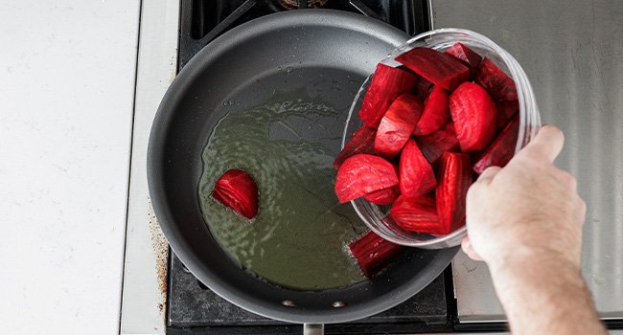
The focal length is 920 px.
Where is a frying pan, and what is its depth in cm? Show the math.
Location: (251, 84)
Opposite edges: (260, 18), (286, 320)
Size in the image = sqrt((286 - 260)**2 + (320 - 18)**2) = 303 px
Physical size ~ 28.8 cm
Depth = focal length * physical size / size in the image = 920 * 28.8 / 303 = 87.4 cm
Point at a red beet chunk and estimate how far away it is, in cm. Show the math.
Location: (452, 189)
Opposite edges: (449, 232), (455, 153)
Size in the image = sqrt((455 - 449)**2 + (232 - 153)**2) = 79 px
Physical size ~ 6.3 cm
Depth = focal length * physical size / size in the image = 920 * 6.3 / 79 = 73.4 cm
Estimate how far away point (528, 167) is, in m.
0.679
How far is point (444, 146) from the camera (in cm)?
76.4
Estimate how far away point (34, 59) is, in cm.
94.7
